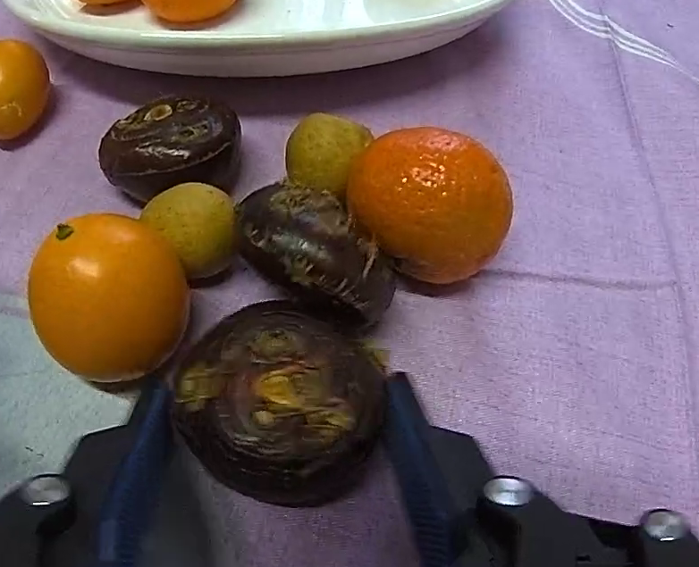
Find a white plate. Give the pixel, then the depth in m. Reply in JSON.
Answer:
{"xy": [454, 15], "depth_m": 0.169}

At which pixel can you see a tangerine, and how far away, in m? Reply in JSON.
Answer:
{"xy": [428, 203], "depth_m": 0.126}

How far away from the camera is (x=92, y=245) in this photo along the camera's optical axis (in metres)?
0.105

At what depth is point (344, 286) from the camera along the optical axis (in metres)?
0.115

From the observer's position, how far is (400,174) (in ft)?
0.420

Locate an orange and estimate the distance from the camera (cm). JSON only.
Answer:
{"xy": [106, 296], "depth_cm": 10.2}

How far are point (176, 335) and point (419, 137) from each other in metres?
0.074

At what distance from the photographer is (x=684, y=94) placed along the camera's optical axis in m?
0.211

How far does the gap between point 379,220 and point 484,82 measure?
111 mm

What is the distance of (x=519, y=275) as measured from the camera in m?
0.154

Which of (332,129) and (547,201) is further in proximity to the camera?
(547,201)

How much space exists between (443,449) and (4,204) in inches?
5.94

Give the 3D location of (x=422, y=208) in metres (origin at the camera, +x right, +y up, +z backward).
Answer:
(0.017, 0.017, -0.126)

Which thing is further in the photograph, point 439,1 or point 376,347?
point 439,1

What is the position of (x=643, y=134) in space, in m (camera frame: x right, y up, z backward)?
(0.120, 0.057, -0.194)

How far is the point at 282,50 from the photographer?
157 mm

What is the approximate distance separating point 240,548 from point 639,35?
0.922ft

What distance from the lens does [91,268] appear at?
10.3 cm

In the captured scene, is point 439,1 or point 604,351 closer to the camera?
point 604,351

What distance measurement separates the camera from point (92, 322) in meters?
0.102
